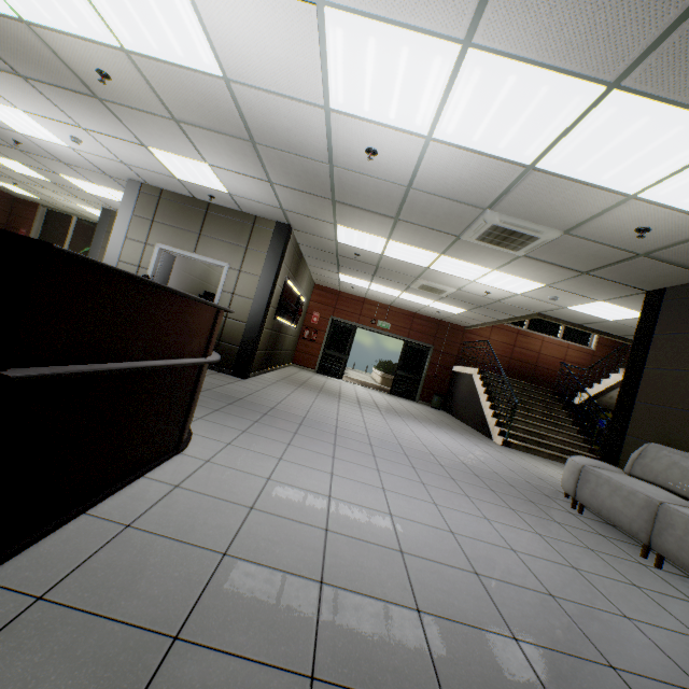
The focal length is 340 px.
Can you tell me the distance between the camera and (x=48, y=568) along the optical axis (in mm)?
1342

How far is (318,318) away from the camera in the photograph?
521 inches

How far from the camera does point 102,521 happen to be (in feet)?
5.55

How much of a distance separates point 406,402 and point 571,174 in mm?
9584

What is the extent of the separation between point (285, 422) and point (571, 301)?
597 centimetres

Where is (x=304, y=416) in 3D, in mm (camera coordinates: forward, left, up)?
(5273, 618, -1096)

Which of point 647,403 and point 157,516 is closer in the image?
point 157,516

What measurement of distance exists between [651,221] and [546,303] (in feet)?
12.9

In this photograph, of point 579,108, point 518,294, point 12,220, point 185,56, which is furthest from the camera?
point 12,220

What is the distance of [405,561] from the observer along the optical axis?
83.1 inches

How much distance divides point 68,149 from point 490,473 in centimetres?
921

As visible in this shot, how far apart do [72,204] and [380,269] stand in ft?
35.2

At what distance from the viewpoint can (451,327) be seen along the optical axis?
13250 mm

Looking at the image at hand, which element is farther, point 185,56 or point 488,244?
point 488,244

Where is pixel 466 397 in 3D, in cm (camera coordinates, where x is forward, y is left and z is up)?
(1134, -402, -175)

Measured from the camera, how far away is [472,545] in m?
2.59

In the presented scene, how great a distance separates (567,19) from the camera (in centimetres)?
195

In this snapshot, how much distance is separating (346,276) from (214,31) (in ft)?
25.2

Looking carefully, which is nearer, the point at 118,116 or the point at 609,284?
the point at 118,116

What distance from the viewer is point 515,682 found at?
1447 millimetres

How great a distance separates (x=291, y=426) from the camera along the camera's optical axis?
175 inches

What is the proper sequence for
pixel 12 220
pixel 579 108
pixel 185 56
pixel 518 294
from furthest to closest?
pixel 12 220 → pixel 518 294 → pixel 185 56 → pixel 579 108

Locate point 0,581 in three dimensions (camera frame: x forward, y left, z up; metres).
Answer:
(1.23, 1.23, -0.85)
